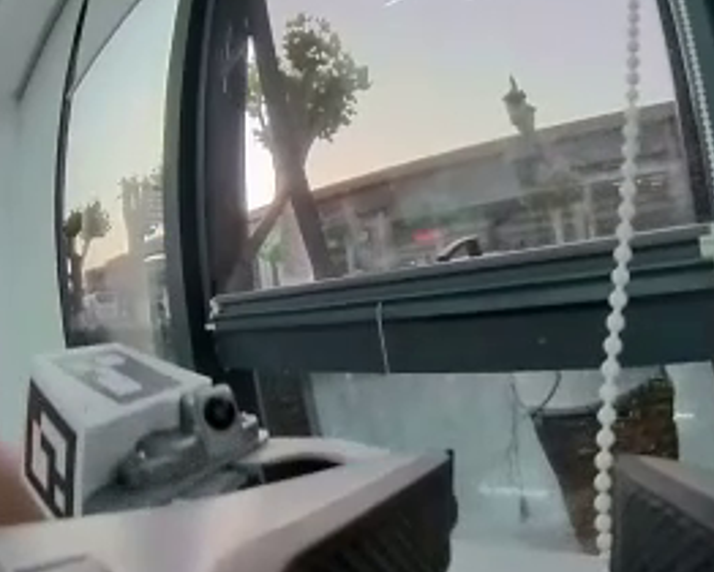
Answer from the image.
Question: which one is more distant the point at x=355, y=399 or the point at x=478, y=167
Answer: point at x=355, y=399

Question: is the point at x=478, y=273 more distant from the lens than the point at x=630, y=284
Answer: yes

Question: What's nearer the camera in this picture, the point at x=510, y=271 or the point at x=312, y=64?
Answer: point at x=510, y=271

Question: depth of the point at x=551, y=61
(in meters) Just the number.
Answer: 0.396

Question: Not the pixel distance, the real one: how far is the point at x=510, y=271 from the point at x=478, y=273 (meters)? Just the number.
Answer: 0.039

